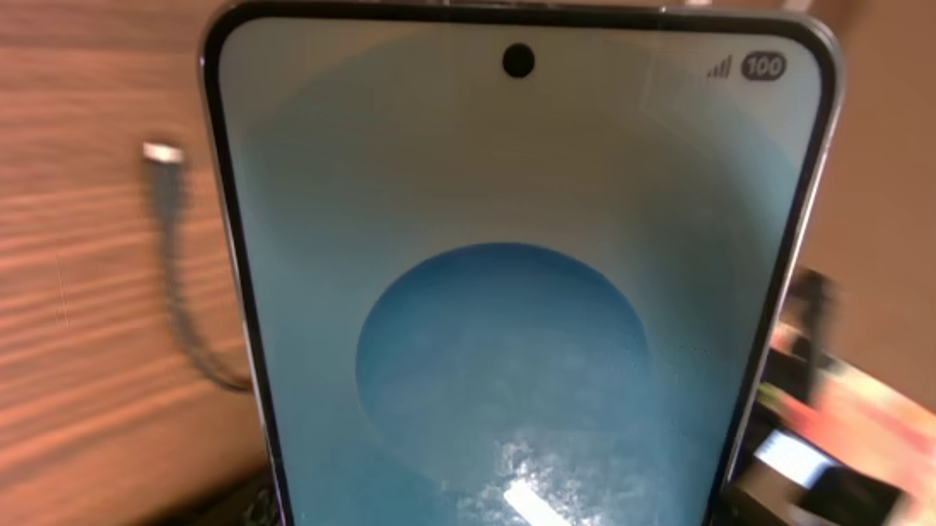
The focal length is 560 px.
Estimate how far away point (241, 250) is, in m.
0.072
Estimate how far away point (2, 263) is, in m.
0.194
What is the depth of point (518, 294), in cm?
7.4
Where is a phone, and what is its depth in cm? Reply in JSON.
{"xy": [518, 171], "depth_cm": 6.7}
